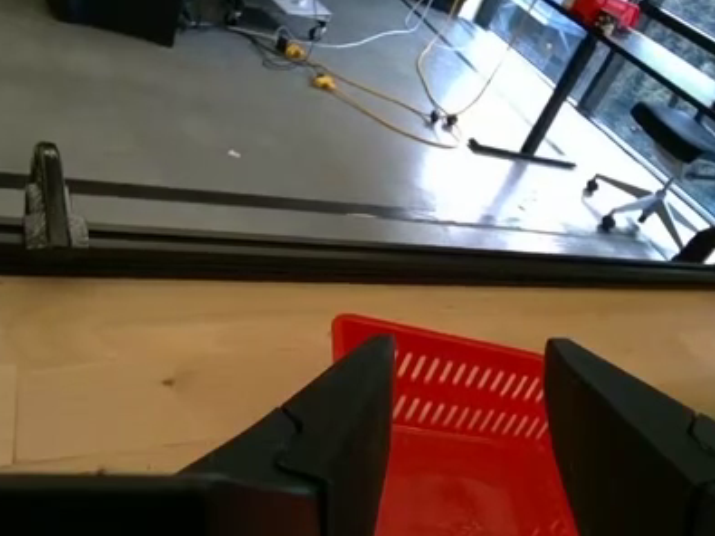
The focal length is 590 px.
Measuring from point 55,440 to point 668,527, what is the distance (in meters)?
0.235

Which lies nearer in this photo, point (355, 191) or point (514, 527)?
point (514, 527)

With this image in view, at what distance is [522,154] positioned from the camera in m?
3.090

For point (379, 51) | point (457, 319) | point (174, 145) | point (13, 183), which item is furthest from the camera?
point (379, 51)

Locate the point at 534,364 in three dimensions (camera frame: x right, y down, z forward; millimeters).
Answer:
(87, 47, 281)

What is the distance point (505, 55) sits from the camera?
439.3 cm

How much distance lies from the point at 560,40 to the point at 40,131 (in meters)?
3.537

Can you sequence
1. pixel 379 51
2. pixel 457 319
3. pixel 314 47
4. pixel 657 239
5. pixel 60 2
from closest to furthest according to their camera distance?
pixel 457 319
pixel 60 2
pixel 657 239
pixel 314 47
pixel 379 51

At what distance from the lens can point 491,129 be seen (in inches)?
127.71

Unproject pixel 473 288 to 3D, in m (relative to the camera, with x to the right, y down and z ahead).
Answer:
(0.084, 0.015, 0.416)

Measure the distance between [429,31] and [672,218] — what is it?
7.911 feet

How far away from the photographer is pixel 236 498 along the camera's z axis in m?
0.040

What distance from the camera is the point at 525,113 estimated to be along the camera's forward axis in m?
3.685

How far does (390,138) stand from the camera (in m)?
2.693

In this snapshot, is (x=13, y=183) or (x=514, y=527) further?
(x=13, y=183)

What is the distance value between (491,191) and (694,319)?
7.262 feet

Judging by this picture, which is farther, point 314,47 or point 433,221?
point 314,47

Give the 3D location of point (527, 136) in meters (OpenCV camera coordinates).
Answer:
(0.989, -0.762, 3.309)

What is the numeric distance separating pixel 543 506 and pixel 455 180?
2.400 m

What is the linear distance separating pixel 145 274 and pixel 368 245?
13.6 cm

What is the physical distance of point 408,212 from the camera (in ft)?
7.354

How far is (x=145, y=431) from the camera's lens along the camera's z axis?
0.253m

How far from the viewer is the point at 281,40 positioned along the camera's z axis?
301.3cm
